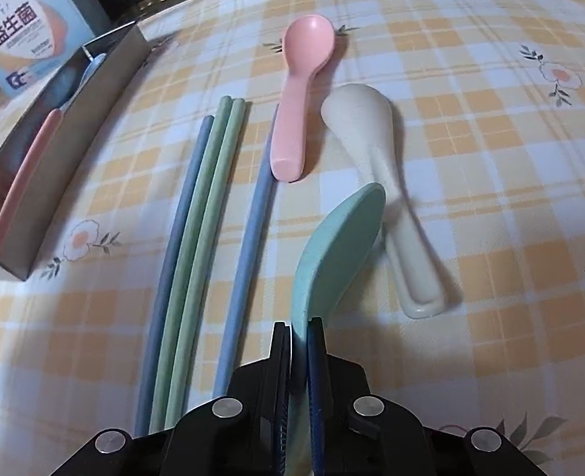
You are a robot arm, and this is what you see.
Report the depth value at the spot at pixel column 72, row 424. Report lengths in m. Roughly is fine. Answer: 0.14
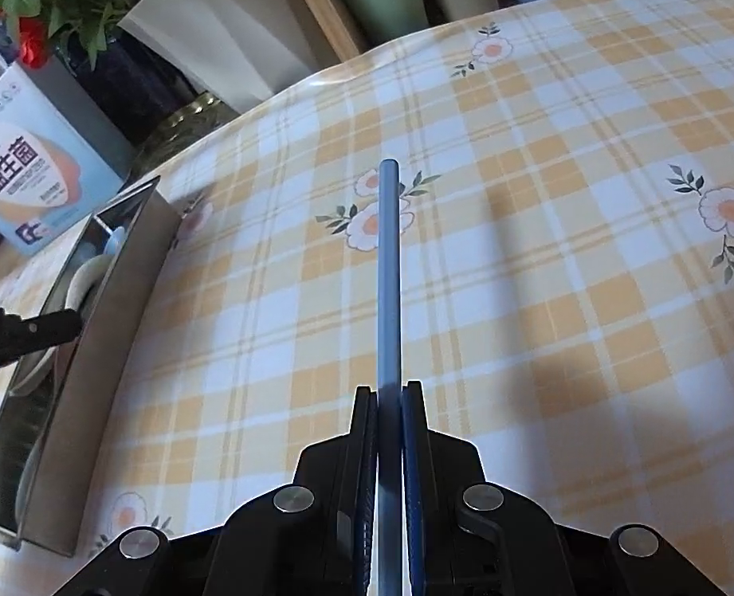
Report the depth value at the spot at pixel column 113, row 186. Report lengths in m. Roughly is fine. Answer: 0.58
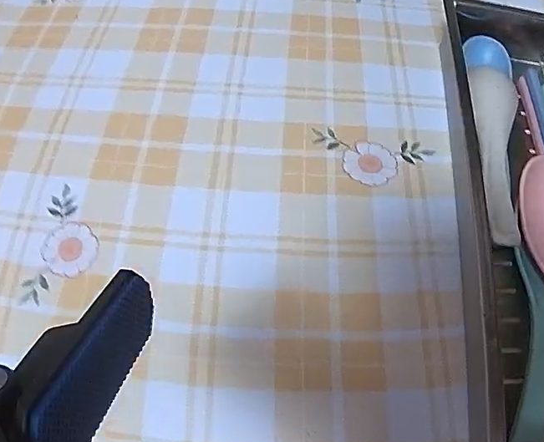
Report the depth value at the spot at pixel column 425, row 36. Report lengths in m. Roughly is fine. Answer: 0.34
